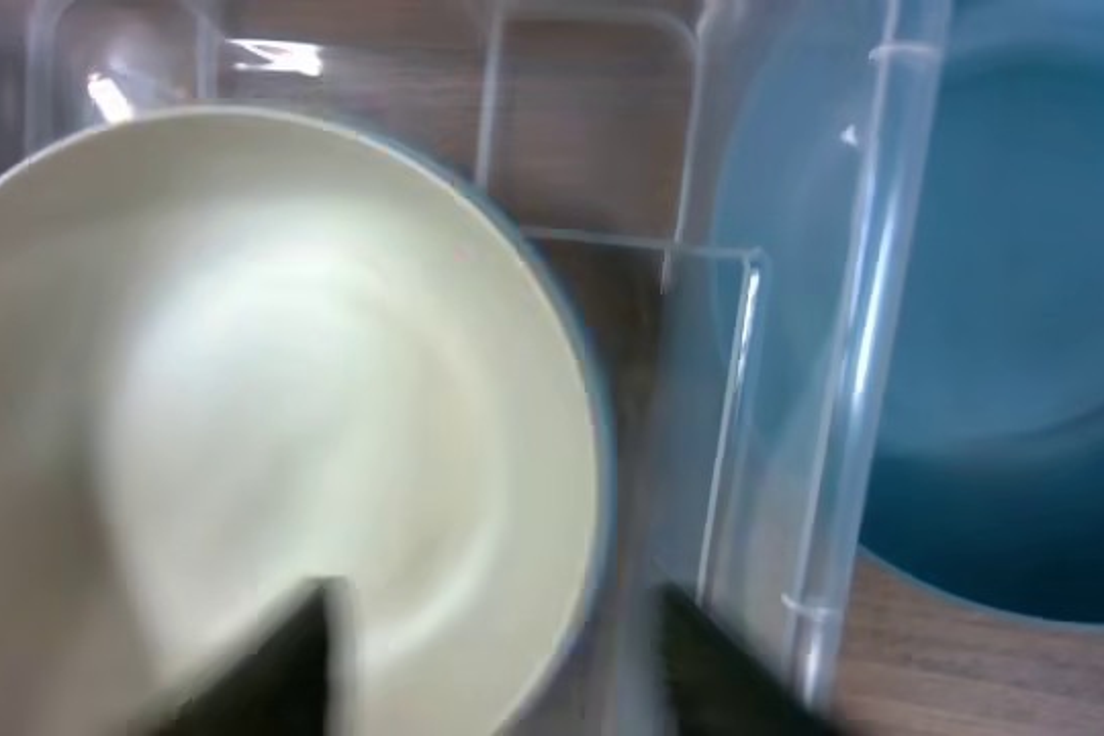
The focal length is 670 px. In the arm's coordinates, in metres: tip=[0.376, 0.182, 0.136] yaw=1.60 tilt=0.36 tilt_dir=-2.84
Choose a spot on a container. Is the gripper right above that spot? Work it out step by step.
Container: pixel (575, 99)
Going straight down, the gripper lands at: (556, 429)
Gap right in the picture ≈ 0.005 m
Gap up in the picture ≈ 0.116 m
Picture right, in the arm's axes = (cos(yaw), sin(yaw)) = (cos(1.60), sin(1.60)) = (-0.029, 1.000)
Picture up, in the arm's axes = (-sin(yaw), cos(yaw)) = (-1.000, -0.029)
Move = gap right * picture right + gap up * picture up = 0.005 * (-0.029, 1.000) + 0.116 * (-1.000, -0.029) = (-0.116, 0.002) m
Goal = tip + move = (0.376, 0.182) + (-0.116, 0.002) = (0.260, 0.184) m
Length of the move = sqrt((-0.116)^2 + 0.002^2) = 0.116 m
Lined up (within 0.02 m)? 0.116 >= 0.02, so no
